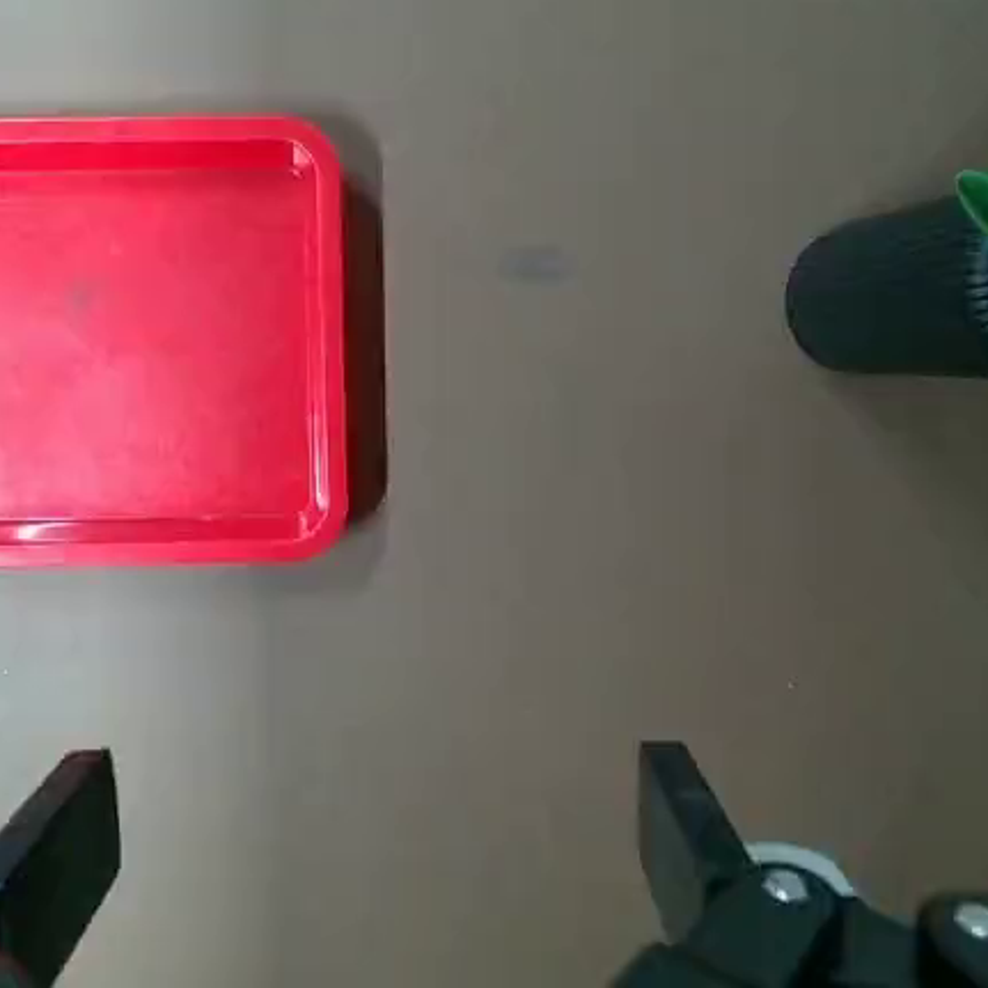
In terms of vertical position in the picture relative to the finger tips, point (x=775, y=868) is further down.
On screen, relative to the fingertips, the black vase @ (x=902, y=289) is higher.
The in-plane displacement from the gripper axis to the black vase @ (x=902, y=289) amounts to 0.237 meters right and 0.096 meters up.
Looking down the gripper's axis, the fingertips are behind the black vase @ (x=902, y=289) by 0.291 meters.
